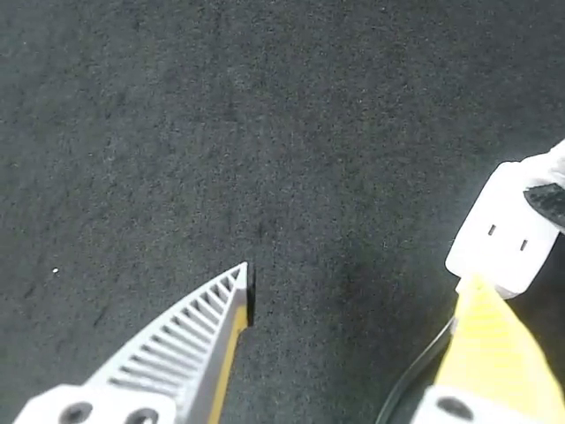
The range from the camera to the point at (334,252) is 18.2 cm.
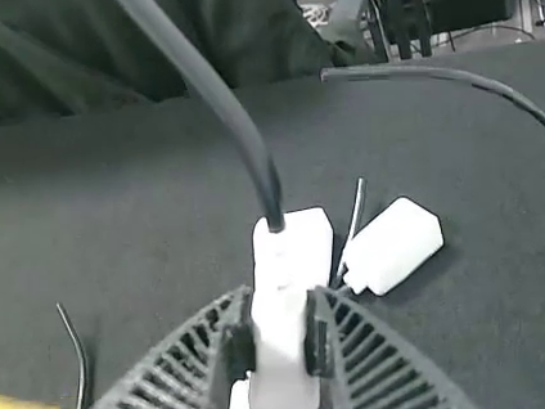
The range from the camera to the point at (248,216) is 37.4 cm.
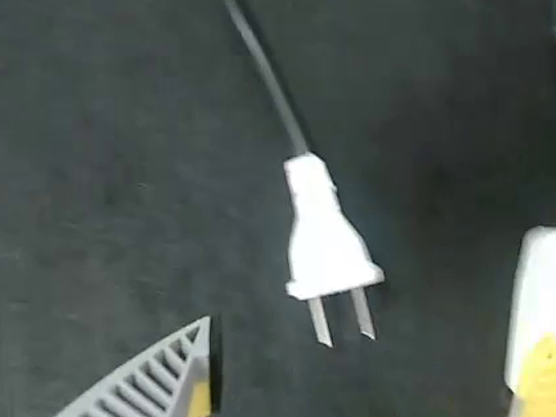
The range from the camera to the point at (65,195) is 17.9 cm.
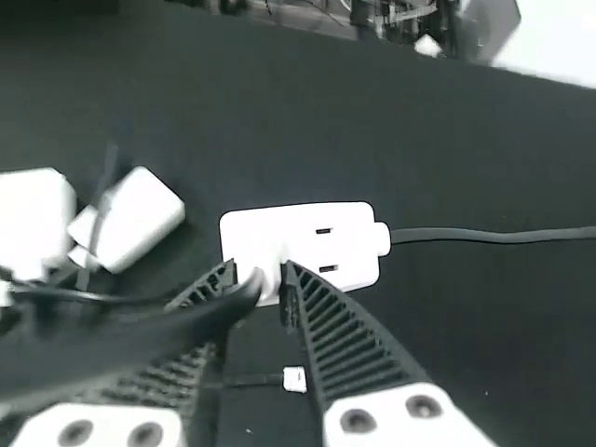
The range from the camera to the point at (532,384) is 20.8 cm.
